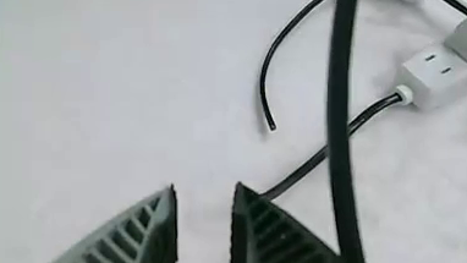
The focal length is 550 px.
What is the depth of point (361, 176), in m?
0.255
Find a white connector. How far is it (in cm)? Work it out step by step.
Location: (437, 76)
Opposite edges: (430, 47), (460, 95)
Size in pixels = sqrt((460 - 430)**2 + (95 - 47)**2) = 57 px
Real size ~ 2.9 cm
Depth = focal length * real size / size in pixels = 550 * 2.9 / 57 = 28.0 cm
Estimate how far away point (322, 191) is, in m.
0.253
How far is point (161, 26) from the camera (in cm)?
30.8
